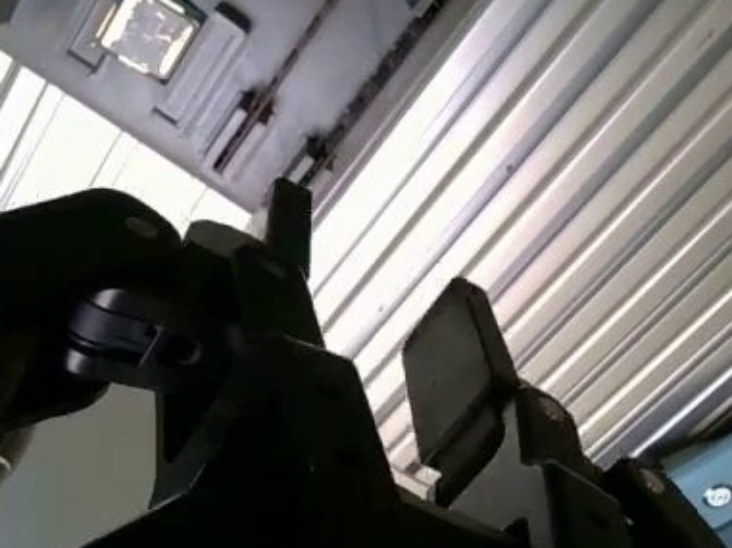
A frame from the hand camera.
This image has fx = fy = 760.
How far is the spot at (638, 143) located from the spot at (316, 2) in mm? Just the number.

166

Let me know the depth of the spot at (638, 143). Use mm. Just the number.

368

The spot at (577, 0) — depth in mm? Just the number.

338

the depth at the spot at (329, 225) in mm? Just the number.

385

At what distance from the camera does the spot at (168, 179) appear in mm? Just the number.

372

